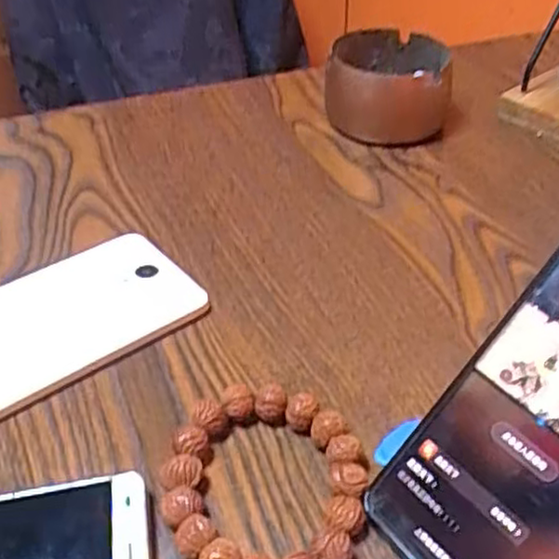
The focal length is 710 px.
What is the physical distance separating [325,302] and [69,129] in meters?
0.250

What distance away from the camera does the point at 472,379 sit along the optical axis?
0.858 ft

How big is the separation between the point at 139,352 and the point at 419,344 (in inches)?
5.27

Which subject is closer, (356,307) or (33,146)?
(356,307)

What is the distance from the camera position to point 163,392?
328mm

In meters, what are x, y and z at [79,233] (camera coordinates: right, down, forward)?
(-0.113, -0.025, 0.423)

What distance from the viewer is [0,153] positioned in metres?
0.501

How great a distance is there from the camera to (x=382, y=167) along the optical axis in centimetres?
47.0

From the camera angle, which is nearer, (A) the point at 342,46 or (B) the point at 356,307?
(B) the point at 356,307

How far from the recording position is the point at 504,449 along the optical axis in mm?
245

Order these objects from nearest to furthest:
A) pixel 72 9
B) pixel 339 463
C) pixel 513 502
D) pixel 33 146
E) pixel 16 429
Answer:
pixel 513 502
pixel 339 463
pixel 16 429
pixel 33 146
pixel 72 9

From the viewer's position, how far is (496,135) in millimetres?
508

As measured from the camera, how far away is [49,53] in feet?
3.134

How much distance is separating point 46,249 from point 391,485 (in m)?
0.242

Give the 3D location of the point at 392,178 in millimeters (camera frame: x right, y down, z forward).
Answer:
(73, -65, 460)

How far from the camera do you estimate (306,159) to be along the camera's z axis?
0.486 metres

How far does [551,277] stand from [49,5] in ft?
2.955

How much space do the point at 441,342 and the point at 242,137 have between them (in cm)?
24.4

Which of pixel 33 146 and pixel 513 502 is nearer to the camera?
pixel 513 502

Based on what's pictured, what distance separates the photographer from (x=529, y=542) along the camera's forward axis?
229 millimetres

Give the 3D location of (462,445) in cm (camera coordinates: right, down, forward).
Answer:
(6.7, 6.1, 25.3)

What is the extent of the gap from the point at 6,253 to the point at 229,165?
0.152 m

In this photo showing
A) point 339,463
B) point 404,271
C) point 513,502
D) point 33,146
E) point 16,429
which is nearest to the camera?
point 513,502
